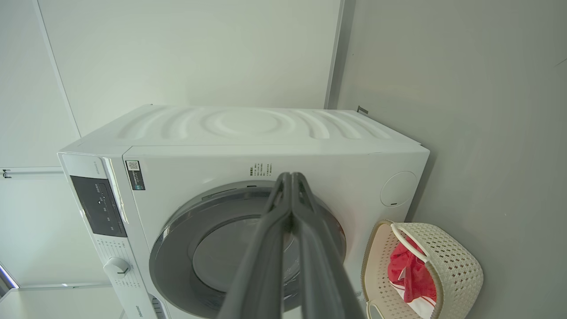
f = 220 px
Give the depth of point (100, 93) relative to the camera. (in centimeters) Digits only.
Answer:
69.4
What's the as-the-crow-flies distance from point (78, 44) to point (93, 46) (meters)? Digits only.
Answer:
0.046
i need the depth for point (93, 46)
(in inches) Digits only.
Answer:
25.1
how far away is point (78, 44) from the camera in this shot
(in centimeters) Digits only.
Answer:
63.1
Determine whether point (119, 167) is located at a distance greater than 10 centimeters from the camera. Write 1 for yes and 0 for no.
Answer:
1
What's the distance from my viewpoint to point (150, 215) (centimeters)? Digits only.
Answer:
35.5
